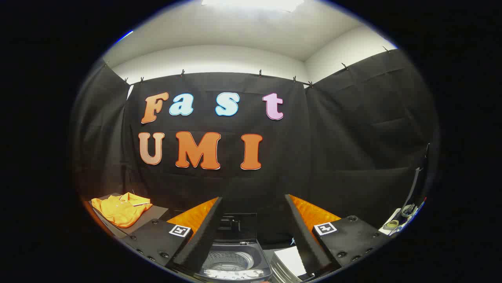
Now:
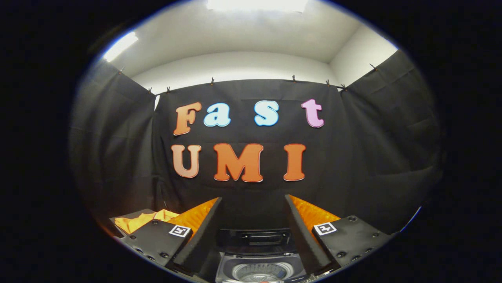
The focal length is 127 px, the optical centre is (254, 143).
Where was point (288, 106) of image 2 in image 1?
[249, 99]
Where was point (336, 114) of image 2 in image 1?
[297, 108]
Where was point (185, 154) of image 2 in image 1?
[150, 141]
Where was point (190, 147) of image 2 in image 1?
[154, 135]
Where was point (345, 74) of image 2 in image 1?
[317, 72]
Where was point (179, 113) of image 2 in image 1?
[148, 102]
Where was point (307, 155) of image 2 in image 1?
[264, 145]
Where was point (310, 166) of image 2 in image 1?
[266, 156]
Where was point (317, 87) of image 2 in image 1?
[281, 82]
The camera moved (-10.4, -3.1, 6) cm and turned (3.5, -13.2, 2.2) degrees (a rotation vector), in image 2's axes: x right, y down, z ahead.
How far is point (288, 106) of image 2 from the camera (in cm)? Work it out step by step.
Same point in image 1: (249, 99)
Lens distortion: too large to triangulate
Estimated depth ≈ 98.9 cm
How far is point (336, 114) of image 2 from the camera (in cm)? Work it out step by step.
Same point in image 1: (297, 108)
Lens distortion: too large to triangulate
Estimated depth ≈ 95.7 cm
